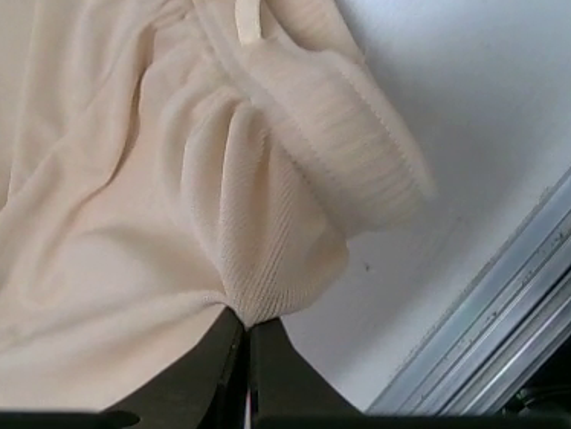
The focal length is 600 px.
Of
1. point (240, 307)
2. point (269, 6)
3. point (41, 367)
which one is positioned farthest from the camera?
point (41, 367)

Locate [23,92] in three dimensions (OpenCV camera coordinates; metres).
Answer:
(-0.144, -0.067, 0.329)

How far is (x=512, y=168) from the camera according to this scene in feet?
0.969

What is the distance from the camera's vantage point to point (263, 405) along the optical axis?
8.1 centimetres

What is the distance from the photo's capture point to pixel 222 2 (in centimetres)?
28.8

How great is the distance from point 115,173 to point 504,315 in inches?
8.86

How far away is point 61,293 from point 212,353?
0.785 ft

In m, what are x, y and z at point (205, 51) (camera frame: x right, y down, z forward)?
(-0.039, -0.078, 0.291)

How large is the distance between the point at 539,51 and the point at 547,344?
0.149m

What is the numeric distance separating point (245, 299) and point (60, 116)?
0.779ft

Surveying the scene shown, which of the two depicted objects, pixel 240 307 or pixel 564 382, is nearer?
pixel 240 307

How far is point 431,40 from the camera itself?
0.944 ft

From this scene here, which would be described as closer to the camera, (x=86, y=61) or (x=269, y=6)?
(x=269, y=6)

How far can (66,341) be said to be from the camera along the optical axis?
300 millimetres

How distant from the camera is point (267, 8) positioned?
284mm

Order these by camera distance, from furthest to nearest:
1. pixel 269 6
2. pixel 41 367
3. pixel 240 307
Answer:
pixel 41 367
pixel 269 6
pixel 240 307

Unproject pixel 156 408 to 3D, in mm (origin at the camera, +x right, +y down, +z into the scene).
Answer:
(-18, 26, 80)

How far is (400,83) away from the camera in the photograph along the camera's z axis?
0.295 m

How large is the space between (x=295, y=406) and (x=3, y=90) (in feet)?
1.037

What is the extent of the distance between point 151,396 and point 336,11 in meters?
0.238

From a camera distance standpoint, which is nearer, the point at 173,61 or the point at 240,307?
the point at 240,307

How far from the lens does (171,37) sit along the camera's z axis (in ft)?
0.995

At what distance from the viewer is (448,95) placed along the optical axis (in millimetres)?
292
